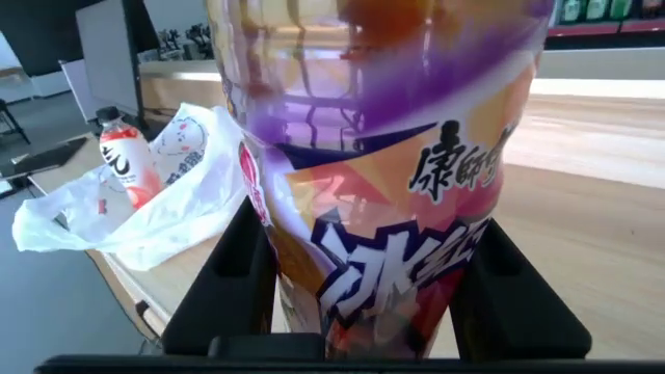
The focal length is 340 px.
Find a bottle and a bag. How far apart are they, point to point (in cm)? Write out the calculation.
Bottle: at (123, 144), depth ≈ 51.6 cm
Bag: at (147, 234), depth ≈ 47.0 cm
Difference in the image plane ≈ 14.5 cm
Depth difference = 51.6 - 47.0 = 4.6 cm
Total distance = √(difference in the image plane² + depth difference²) = √(14.5² + 4.6²) = 15.2 cm
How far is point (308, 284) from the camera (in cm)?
8.2
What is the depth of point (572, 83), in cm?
37.0
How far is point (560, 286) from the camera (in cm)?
33.9
